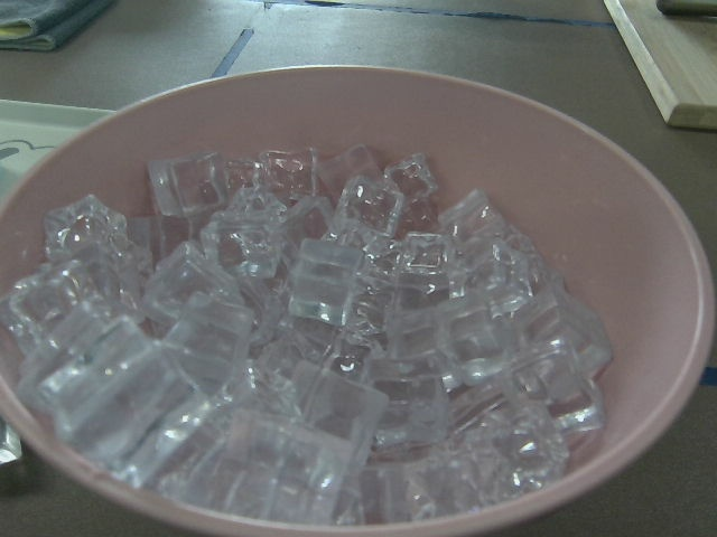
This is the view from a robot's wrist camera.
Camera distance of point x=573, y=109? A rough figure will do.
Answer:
39 centimeters
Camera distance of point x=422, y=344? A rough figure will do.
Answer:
18 centimeters
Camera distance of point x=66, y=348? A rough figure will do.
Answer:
14 centimeters
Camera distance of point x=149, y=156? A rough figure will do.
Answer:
19 centimeters
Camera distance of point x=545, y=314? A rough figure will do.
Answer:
17 centimeters
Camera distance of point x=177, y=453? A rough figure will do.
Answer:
13 centimeters
